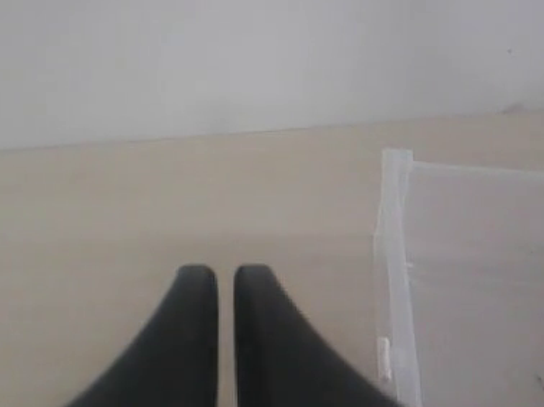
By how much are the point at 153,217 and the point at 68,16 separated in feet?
0.567

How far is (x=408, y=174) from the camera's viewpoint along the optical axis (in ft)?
1.425

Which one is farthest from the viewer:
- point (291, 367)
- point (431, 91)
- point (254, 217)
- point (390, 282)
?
point (431, 91)

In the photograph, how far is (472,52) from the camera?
0.588 m

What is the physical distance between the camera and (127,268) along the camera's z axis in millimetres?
448

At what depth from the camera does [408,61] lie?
585mm

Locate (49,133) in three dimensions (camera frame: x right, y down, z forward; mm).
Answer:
(-186, -59, 581)

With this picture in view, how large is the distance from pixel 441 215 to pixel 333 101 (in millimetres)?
184

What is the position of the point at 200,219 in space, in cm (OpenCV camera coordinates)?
(-5.0, 1.1, 49.2)

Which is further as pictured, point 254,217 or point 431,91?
point 431,91

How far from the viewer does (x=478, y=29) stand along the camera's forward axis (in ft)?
1.893

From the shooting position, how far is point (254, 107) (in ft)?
1.939

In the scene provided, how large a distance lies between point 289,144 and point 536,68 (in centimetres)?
21.6

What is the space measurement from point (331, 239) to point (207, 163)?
14.1 cm

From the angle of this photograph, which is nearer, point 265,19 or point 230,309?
point 230,309

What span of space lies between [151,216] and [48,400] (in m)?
0.164

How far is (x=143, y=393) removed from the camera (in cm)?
7.6

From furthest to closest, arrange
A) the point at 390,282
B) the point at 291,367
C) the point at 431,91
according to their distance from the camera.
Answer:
the point at 431,91 → the point at 390,282 → the point at 291,367

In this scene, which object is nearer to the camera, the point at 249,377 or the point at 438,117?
the point at 249,377

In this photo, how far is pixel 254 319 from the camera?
0.317 feet

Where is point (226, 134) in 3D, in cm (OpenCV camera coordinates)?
(-3.9, -5.9, 60.5)

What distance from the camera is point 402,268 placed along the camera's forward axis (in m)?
0.349

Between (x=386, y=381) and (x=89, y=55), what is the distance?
34.9cm
